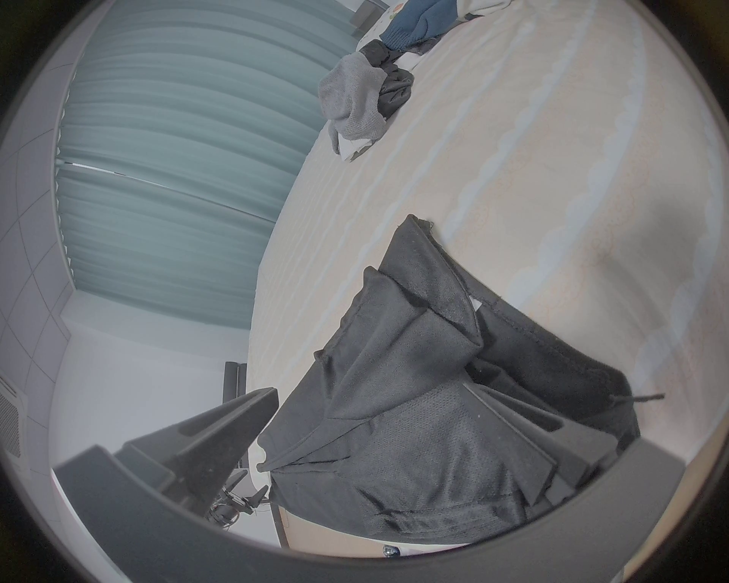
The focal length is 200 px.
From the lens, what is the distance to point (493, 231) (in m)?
0.115

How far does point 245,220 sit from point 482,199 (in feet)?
5.662

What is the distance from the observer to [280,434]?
1.071ft

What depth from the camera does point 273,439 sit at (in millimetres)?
357

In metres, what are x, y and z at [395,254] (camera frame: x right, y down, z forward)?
(0.027, -0.032, 0.170)

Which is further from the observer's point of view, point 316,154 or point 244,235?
point 244,235

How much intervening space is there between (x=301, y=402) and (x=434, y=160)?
36.6cm

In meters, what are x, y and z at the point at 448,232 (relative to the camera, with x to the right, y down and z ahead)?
(0.067, -0.047, 0.146)

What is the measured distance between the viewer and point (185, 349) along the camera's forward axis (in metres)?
1.703

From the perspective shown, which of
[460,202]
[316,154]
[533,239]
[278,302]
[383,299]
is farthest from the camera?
[316,154]

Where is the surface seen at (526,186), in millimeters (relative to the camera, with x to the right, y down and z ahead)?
(107, -69, 97)

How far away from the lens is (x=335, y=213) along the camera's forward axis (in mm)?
343

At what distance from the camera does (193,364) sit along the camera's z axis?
1.698 m

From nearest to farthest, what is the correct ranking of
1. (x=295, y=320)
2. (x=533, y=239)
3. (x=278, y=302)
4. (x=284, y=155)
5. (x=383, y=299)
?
(x=533, y=239)
(x=383, y=299)
(x=295, y=320)
(x=278, y=302)
(x=284, y=155)

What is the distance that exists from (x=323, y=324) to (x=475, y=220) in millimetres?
231

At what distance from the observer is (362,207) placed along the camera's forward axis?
265mm

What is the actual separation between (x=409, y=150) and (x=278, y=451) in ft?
1.870

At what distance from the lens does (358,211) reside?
272 mm

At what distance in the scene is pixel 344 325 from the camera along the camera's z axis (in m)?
0.221

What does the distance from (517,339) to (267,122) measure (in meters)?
1.615

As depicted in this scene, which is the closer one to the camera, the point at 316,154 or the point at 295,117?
the point at 316,154

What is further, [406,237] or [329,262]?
[329,262]

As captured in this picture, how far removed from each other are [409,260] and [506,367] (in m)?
0.103
